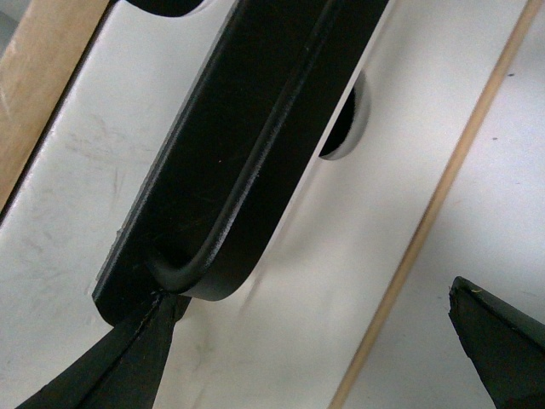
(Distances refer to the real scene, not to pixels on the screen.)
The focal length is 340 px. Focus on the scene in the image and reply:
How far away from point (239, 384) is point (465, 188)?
0.17 metres

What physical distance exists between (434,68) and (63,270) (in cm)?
18.4

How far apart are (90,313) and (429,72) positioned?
18.1 cm

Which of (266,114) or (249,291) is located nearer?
(266,114)

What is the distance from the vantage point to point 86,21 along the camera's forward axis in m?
0.08

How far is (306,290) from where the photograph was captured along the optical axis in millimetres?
159

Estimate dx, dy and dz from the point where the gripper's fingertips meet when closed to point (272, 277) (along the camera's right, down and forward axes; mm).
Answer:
(-9, 7, 41)

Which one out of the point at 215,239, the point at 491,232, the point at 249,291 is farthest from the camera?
the point at 491,232

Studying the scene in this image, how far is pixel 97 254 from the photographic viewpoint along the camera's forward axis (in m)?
0.10

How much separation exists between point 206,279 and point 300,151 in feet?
0.13

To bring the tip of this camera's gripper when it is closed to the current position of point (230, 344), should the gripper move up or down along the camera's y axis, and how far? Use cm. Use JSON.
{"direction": "down", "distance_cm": 3.4}

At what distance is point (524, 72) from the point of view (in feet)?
0.69

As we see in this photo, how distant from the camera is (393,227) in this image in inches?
7.51

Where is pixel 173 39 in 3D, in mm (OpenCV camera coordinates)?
(-28, -48, 95)

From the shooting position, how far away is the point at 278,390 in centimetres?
16.7

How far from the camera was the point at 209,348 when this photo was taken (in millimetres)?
132

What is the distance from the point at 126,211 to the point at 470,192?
0.20m

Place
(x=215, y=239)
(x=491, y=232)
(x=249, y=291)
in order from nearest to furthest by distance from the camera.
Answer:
(x=215, y=239), (x=249, y=291), (x=491, y=232)

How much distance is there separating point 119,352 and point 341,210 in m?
0.11

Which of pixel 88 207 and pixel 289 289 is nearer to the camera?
pixel 88 207

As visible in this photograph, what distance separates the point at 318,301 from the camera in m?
0.17

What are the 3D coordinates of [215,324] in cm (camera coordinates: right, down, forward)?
(-2.2, 4.4, 13.0)

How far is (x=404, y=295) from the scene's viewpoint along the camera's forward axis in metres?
0.21

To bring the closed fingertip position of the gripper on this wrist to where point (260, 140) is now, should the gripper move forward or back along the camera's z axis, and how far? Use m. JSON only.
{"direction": "back", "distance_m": 0.021}

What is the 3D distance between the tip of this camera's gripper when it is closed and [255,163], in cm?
4.1

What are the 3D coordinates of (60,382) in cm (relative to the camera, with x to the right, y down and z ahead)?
(-4.1, 3.4, 6.5)

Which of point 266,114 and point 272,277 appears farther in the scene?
point 272,277
